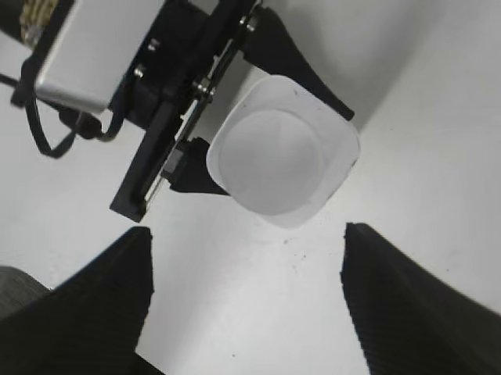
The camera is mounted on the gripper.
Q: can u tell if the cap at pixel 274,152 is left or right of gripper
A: From what I can see, right.
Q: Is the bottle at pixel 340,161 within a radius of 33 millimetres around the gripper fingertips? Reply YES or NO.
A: NO
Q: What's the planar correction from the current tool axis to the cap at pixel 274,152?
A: It's 1.1 centimetres right and 2.0 centimetres up in the gripper's frame.
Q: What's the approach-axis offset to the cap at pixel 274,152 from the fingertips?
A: 3.5 centimetres in the pointing direction.
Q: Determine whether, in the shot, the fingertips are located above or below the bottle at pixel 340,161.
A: In the shot, the fingertips are below the bottle at pixel 340,161.
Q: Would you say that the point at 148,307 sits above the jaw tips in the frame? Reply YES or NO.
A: NO.
